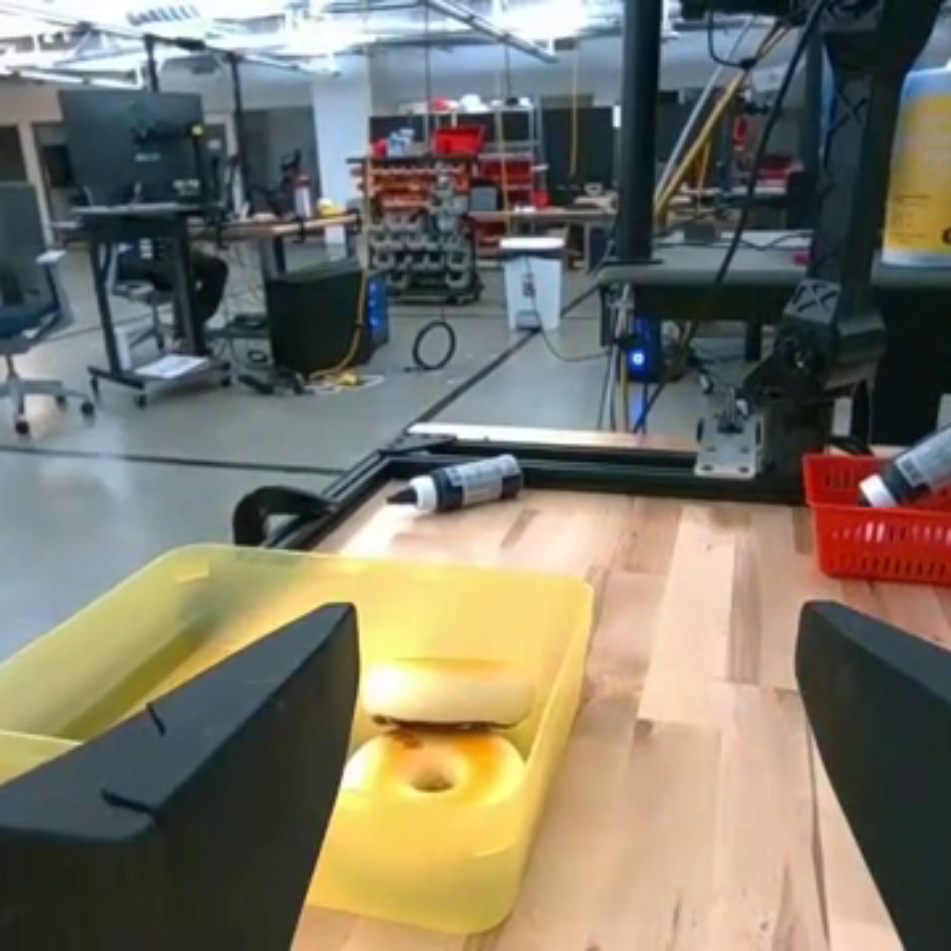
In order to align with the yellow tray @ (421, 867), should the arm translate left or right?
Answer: Left, that's it.
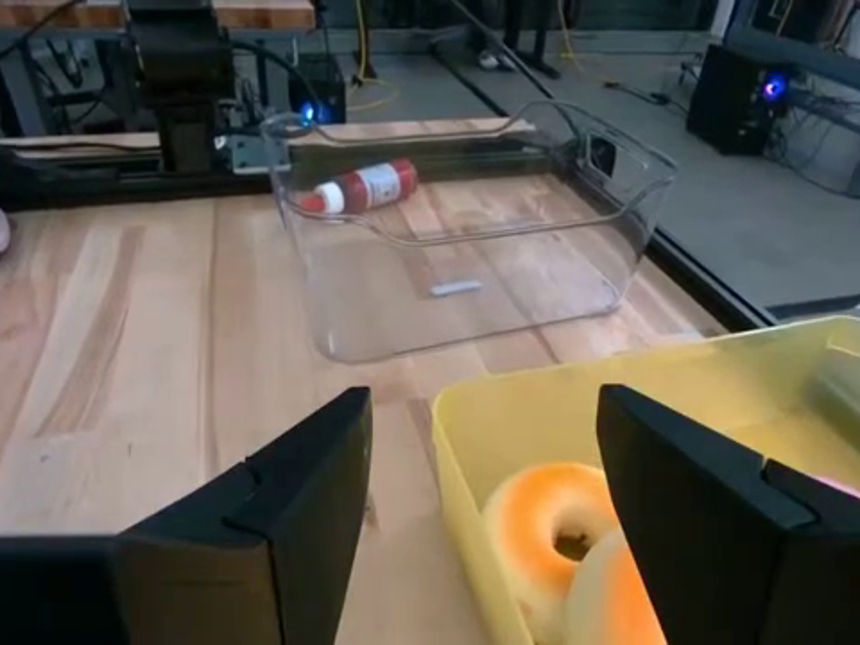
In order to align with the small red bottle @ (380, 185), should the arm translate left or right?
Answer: Left, that's it.
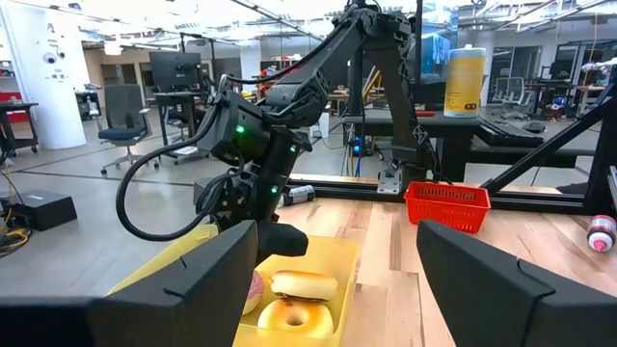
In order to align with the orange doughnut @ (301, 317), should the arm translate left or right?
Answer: Left, that's it.
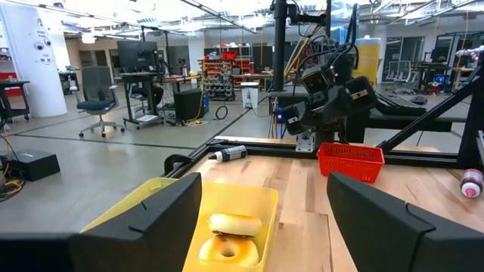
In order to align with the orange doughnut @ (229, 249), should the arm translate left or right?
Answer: Left, that's it.
